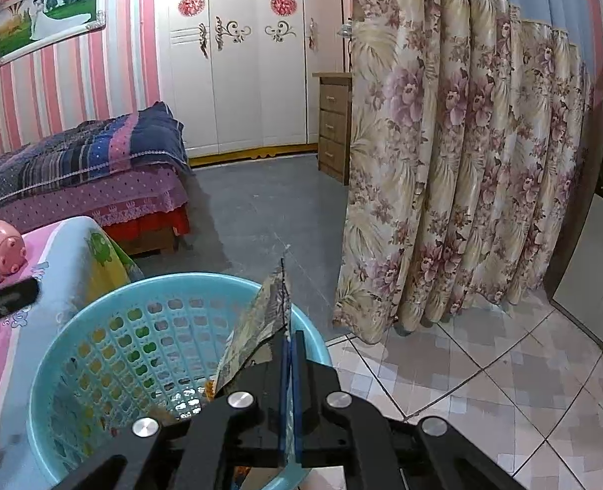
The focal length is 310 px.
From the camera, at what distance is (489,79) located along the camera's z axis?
1.632 feet

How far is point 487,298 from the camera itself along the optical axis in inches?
35.68

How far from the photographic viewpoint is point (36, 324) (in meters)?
0.236

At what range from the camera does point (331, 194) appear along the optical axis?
1.853 m

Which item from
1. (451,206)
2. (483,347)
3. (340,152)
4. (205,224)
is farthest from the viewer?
(340,152)

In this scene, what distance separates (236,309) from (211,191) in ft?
5.759

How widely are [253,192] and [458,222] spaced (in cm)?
142.7

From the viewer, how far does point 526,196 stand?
699mm

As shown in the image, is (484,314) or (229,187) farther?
(229,187)

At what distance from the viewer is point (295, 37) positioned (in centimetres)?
218.4

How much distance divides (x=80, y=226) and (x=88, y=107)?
2.756m

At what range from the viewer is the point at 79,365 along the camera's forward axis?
0.221m

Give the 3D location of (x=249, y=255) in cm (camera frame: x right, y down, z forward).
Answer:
(-21.8, 4.3, 126.9)

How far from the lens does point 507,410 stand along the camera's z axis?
0.611m

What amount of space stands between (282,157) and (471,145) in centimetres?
214.7

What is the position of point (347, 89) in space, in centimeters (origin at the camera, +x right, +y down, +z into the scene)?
(28.3, -93.9, 167.6)

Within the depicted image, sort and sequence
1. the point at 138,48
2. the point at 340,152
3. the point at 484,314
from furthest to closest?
1. the point at 138,48
2. the point at 340,152
3. the point at 484,314

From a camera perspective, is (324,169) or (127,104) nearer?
(324,169)

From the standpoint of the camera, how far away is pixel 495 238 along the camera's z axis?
32.10 inches

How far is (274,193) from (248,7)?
5.342 feet

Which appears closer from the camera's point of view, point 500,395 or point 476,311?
point 500,395

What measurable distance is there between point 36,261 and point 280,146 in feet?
8.090

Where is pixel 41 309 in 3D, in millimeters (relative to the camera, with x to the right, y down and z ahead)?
(-302, 71, 256)
